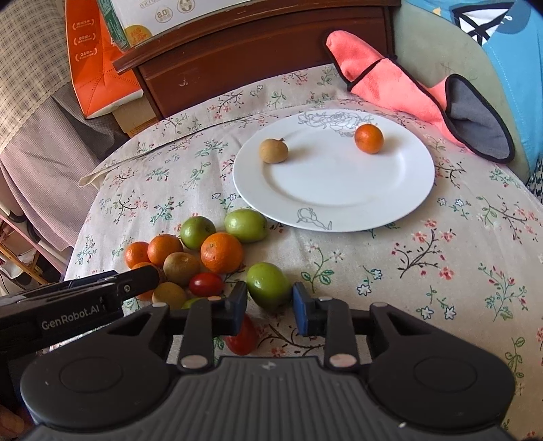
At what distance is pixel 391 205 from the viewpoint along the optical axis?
0.187m

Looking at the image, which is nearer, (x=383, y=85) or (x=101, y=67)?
(x=383, y=85)

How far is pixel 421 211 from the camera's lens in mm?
187

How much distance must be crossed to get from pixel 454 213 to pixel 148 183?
1.184ft

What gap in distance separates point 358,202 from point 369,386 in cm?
17.5

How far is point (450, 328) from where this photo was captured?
0.414ft

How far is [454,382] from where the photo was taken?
39mm

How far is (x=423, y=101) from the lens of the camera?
0.250 m

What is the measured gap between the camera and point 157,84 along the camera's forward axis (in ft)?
1.144

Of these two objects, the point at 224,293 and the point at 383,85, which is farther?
the point at 383,85

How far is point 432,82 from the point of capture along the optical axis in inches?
11.33

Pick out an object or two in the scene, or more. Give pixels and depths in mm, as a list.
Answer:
- white plate (400, 204): 183 mm
- green fruit (268, 285): 156 mm

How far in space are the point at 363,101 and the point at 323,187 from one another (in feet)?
0.738

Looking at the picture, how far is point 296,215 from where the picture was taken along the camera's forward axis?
19.6 centimetres

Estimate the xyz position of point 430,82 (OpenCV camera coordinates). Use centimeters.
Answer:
(26.1, -23.4, 29.4)

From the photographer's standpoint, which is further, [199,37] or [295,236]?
[199,37]

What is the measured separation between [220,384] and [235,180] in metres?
0.208

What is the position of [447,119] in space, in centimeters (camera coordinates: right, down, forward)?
(21.5, -13.0, 22.6)
